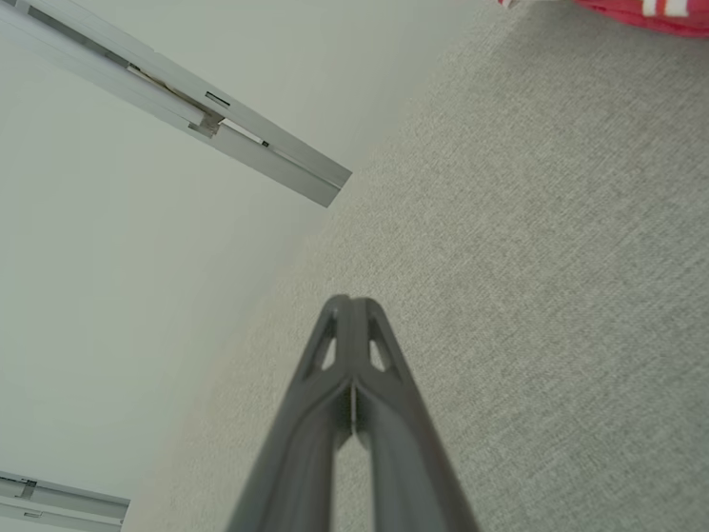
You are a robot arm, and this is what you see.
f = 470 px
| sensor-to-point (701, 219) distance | 6 in. |
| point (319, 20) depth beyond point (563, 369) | 18 in. |
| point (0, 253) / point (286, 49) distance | 19 in. |
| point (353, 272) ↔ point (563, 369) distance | 7 in. |
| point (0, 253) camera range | 25 in. |
